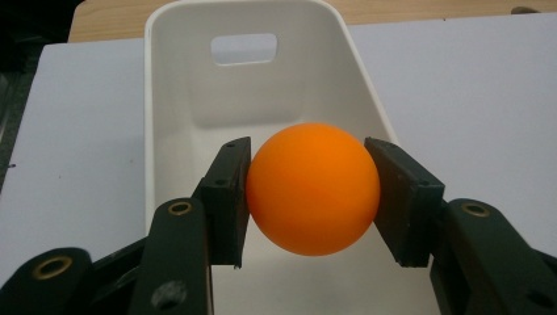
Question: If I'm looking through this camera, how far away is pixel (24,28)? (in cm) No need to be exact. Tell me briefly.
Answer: The range from the camera to pixel (24,28) is 120 cm.

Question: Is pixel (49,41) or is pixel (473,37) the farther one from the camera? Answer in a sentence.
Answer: Given pixel (49,41) and pixel (473,37), the farther one from the lens is pixel (49,41).

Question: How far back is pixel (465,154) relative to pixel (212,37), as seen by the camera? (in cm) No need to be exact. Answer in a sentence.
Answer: Along the optical axis, pixel (465,154) lies beyond pixel (212,37) by 7 cm.

